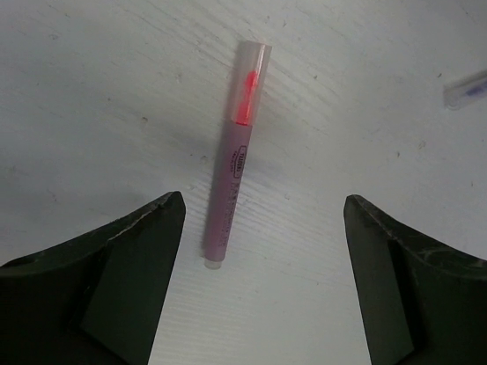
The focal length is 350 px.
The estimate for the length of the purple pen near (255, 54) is 0.12 metres.
